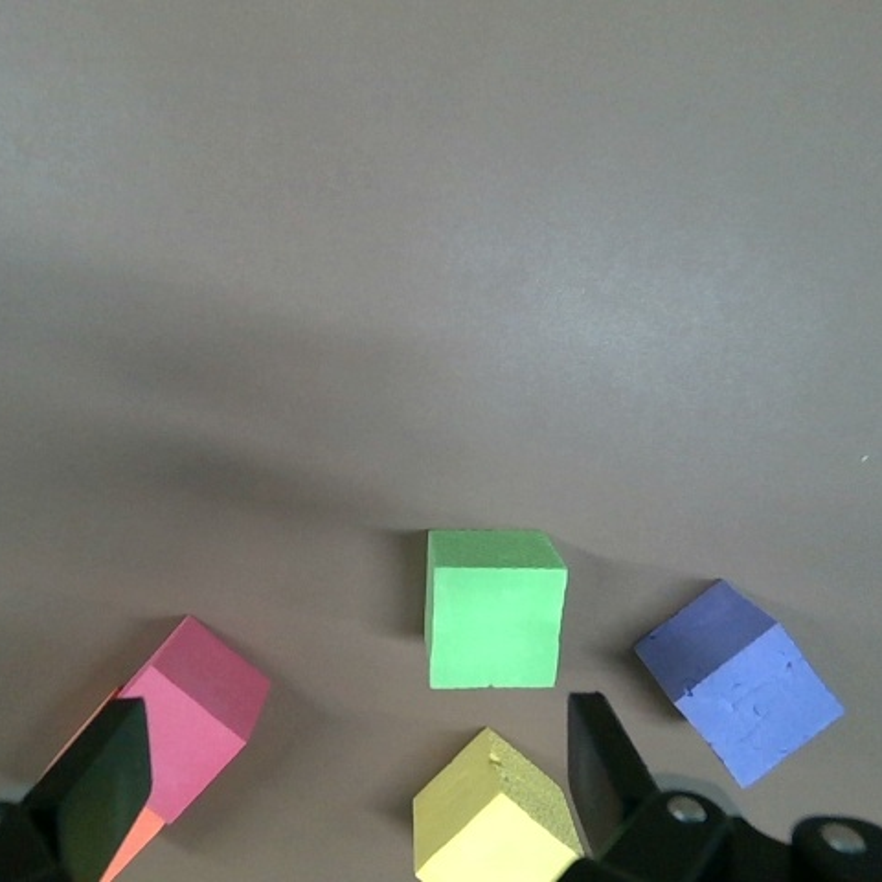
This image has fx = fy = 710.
| in-hand camera vertical offset from the tool axis to the yellow matte foam cube (centimetres) | down 14 |
| range to the green block seen at column 495, row 579 from gripper tips (centimetres) | 16 |
| fingertip plane to the yellow matte foam cube (centimetres) | 16 |
| the yellow matte foam cube sideways correction (centimetres) | right 5 |
